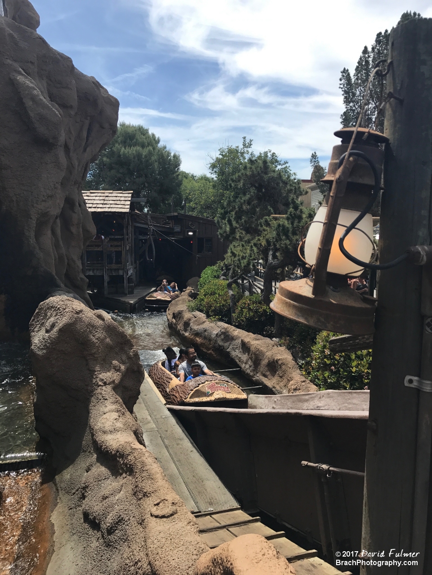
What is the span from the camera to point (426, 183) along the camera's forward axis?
4.81ft

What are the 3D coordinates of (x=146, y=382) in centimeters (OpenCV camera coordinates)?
(-128, 175, 756)

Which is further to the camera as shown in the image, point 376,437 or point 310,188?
point 310,188

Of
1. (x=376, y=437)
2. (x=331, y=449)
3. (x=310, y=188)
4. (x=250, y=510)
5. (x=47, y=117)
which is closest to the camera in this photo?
(x=376, y=437)

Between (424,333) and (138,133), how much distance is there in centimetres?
3954

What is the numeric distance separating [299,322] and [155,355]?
11145 millimetres

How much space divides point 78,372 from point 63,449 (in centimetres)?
85

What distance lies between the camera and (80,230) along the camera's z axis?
13.8 meters

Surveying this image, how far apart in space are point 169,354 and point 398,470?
6730mm

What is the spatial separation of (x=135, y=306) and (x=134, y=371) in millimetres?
13912

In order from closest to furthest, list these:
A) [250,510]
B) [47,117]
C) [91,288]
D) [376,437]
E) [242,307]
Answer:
[376,437]
[250,510]
[47,117]
[242,307]
[91,288]

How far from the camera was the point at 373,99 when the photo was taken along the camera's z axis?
13.9 meters

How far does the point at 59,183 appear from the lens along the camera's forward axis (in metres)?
10.5

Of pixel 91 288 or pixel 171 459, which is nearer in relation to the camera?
pixel 171 459

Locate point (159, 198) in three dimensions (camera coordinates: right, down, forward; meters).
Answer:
(-4.90, -7.69, 35.41)

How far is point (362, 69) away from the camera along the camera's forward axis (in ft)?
50.6

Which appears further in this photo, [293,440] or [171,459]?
[171,459]

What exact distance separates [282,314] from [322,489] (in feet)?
7.49

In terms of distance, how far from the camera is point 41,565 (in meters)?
3.24

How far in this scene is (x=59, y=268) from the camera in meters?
12.1

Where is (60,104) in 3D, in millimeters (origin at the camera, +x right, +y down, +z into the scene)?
(-4474, -5293, 11875)

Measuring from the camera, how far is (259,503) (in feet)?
14.3

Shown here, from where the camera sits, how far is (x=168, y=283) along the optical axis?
95.1ft
